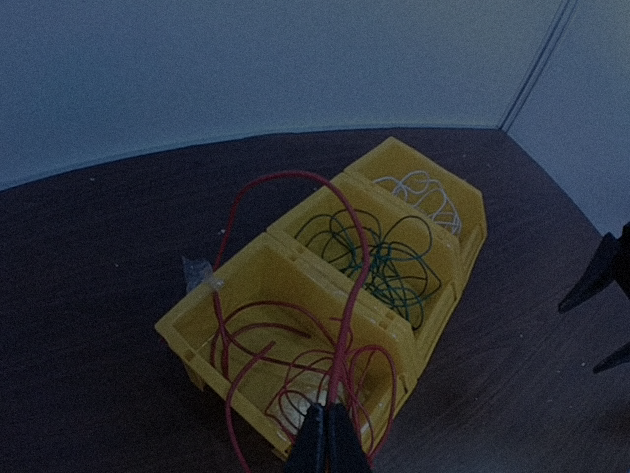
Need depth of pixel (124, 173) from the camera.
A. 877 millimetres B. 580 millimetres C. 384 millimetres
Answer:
C. 384 millimetres
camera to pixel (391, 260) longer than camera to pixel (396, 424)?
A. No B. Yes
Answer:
B. Yes
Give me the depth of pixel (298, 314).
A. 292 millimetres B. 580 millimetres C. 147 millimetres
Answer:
A. 292 millimetres
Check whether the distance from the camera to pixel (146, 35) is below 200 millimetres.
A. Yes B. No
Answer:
B. No
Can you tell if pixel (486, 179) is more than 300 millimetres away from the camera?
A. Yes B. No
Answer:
A. Yes
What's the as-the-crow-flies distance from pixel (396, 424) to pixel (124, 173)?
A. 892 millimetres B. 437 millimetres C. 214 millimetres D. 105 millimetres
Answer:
B. 437 millimetres
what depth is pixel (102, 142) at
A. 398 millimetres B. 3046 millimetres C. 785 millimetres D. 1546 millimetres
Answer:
A. 398 millimetres
